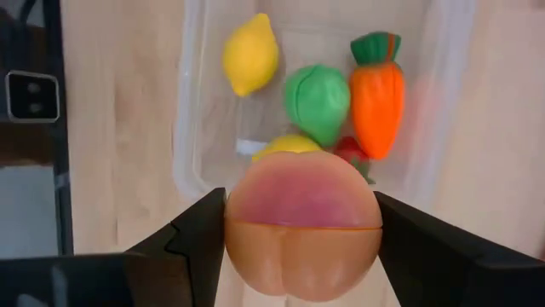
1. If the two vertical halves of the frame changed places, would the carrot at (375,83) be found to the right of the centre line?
no
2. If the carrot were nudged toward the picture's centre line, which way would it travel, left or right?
left
